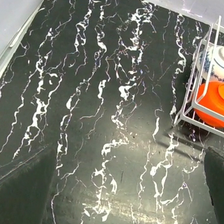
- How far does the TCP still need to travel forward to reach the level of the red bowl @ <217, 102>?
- It's 28.1 centimetres.
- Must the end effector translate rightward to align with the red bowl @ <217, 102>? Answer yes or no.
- Yes.
